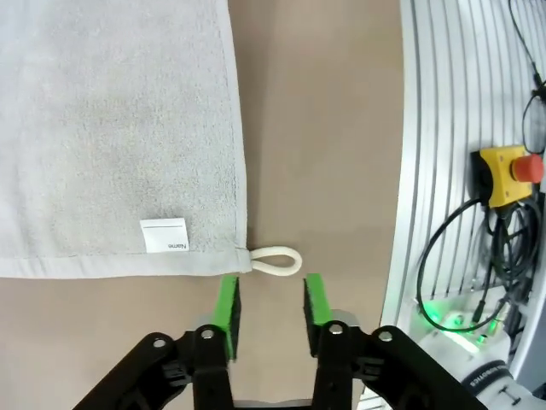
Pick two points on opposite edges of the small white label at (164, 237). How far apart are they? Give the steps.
True size ≈ 2.3 cm
Edges: (163, 218), (165, 251)
Size in the image = √((165 - 163)² + (251 - 218)²) = 33 px
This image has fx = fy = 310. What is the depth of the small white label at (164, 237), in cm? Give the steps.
Distance = focal length × true size / size in the image = 310 × 2.3 / 33 = 21.6 cm
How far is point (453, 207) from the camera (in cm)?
39.1
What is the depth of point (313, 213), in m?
0.22
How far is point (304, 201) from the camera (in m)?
0.21
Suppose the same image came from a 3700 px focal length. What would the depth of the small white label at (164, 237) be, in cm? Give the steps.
Distance = focal length × true size / size in the image = 3700 × 2.3 / 33 = 257.9 cm
